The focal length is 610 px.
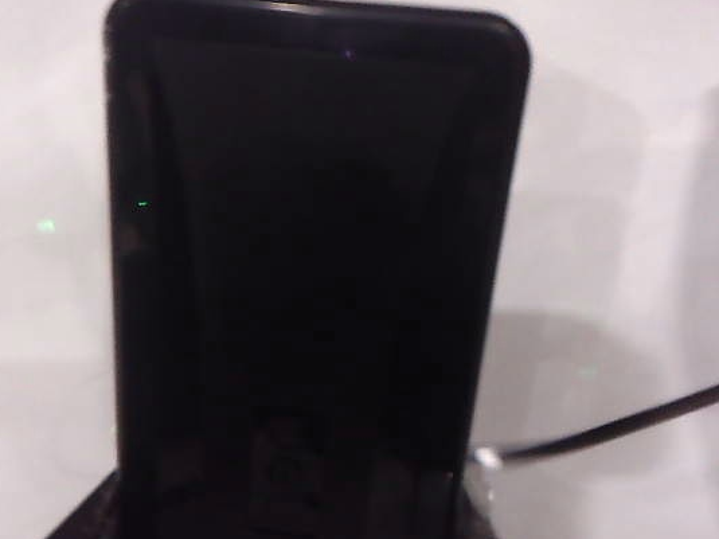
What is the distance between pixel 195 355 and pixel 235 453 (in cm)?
1.7

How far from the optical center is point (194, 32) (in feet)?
0.26

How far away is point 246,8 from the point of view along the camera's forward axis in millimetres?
80

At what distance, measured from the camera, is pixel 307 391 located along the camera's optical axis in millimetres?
93

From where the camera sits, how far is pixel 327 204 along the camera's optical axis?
86 mm

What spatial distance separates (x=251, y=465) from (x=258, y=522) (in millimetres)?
10

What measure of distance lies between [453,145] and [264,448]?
5.4cm

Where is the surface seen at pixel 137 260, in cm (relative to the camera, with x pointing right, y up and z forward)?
(-3.1, 0.1, 8.6)

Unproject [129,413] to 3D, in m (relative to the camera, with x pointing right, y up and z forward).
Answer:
(-0.035, -0.022, 0.092)

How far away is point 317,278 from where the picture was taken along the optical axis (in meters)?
0.09

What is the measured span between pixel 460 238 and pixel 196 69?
43mm

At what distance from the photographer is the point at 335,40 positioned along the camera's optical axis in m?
0.08

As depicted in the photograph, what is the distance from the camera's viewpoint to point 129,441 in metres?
0.09

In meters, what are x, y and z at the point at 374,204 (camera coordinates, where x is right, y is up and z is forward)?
(0.002, 0.009, 0.087)

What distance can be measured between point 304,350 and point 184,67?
1.70 inches

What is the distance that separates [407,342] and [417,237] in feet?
0.05

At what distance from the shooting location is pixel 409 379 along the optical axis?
0.09 m

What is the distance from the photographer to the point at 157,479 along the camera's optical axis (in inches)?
3.77
